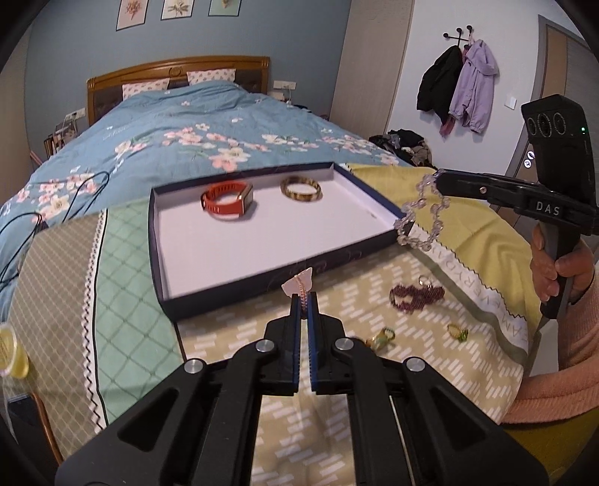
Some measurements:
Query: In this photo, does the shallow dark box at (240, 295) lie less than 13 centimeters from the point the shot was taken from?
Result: no
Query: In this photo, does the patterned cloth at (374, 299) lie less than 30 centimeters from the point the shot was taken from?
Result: yes
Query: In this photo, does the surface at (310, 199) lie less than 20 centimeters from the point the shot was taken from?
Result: no
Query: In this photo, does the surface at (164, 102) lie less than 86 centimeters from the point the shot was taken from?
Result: no
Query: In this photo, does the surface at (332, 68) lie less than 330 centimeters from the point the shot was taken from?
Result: yes
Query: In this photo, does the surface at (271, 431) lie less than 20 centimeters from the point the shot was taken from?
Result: yes
